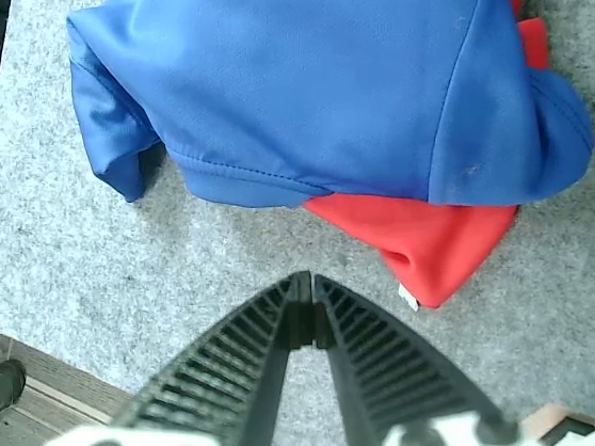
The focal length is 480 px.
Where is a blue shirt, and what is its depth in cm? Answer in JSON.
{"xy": [339, 64], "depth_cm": 20.1}
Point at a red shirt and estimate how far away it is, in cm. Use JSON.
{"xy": [446, 245], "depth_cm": 24.1}
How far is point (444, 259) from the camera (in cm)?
24.2
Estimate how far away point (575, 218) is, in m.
0.243
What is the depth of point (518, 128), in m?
0.201
